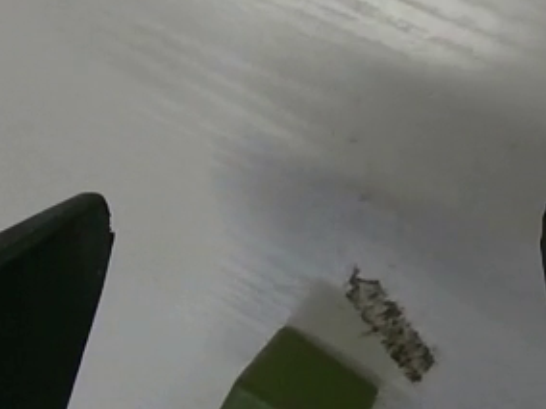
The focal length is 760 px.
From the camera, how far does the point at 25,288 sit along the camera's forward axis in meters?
0.119

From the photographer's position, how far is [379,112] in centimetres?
17.6

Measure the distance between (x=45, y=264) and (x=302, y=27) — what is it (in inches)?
3.34

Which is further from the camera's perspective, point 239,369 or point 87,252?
point 239,369

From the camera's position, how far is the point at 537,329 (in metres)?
0.177

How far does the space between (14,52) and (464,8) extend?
0.401 ft

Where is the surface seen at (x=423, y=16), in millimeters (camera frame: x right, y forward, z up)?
(34, 167, 43)

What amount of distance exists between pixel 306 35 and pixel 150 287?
0.082 metres

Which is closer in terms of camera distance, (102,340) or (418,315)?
(418,315)

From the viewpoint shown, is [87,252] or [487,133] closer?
[87,252]

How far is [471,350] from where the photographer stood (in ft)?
0.604

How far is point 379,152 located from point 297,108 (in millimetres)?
23

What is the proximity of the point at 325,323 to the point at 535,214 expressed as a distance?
2.38 inches

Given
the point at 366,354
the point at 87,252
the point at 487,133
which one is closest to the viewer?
the point at 87,252

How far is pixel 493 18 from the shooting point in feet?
0.529

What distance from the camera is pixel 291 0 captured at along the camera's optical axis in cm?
17.7

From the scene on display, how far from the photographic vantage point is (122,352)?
222mm

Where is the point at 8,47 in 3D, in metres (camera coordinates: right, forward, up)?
(-0.072, 0.210, 0.043)

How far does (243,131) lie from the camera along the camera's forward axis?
0.191m

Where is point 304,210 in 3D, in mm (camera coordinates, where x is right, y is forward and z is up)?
(8, 190, -1)

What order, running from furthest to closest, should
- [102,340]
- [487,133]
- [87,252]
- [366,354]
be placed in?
[102,340] > [366,354] > [487,133] > [87,252]

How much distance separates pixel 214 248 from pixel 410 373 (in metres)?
0.059

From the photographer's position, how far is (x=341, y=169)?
184 mm
